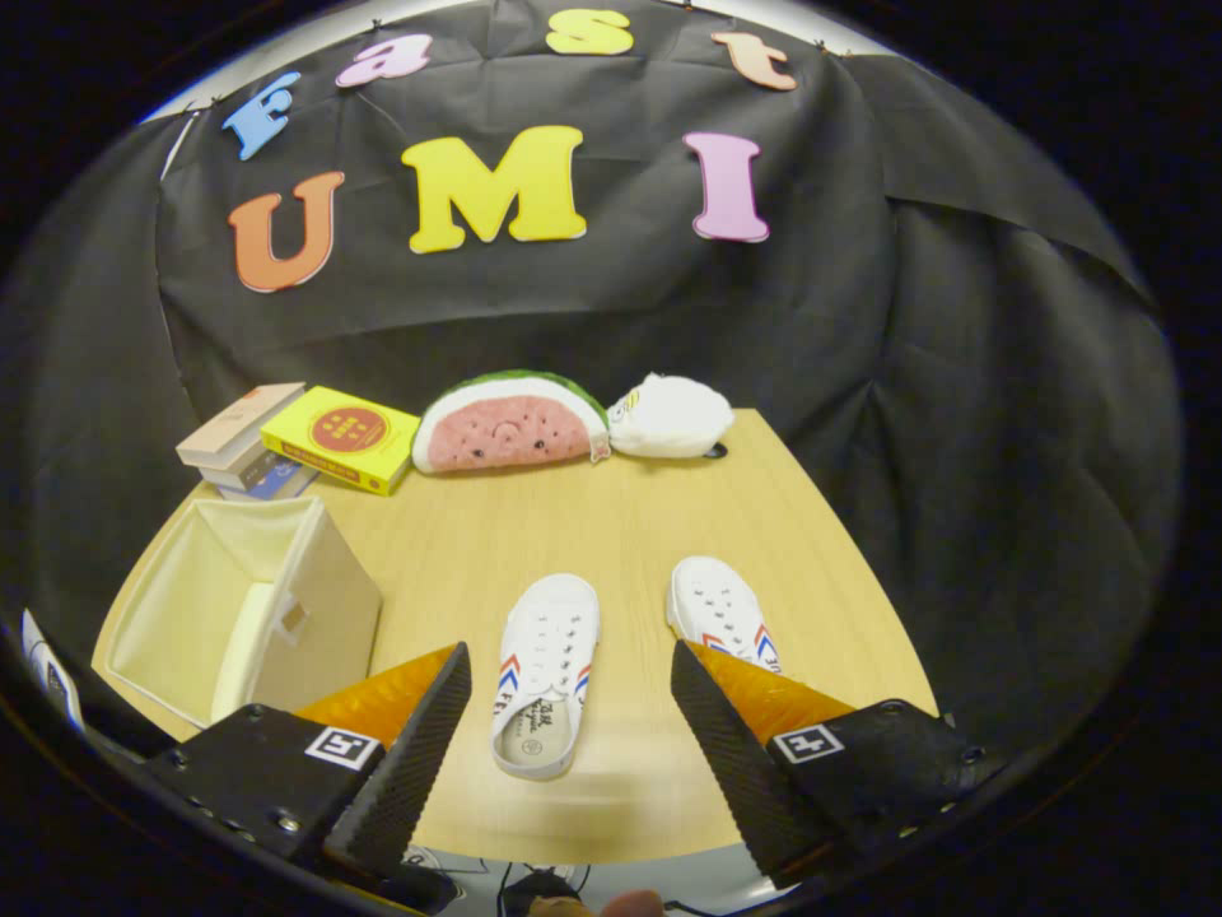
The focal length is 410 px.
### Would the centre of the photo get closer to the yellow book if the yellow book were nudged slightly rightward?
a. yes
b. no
a

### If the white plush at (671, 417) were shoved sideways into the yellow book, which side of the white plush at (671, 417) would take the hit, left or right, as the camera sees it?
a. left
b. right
a

